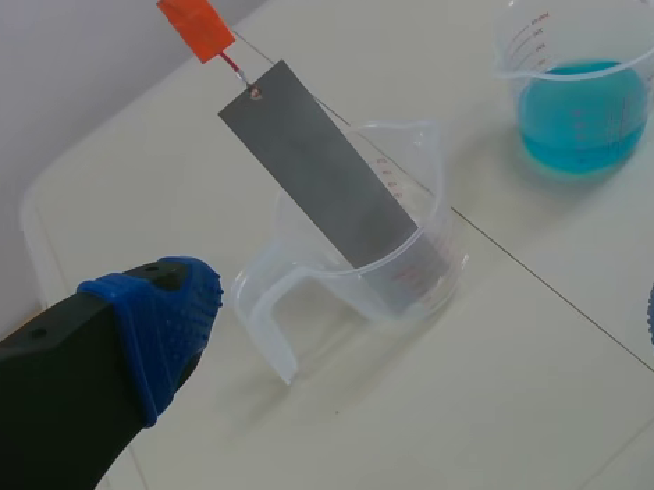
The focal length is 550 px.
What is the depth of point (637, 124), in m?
0.326
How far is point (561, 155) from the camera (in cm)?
34.2
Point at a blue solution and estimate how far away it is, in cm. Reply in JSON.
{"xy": [582, 127], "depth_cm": 31.9}
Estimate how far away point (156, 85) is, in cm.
57.6
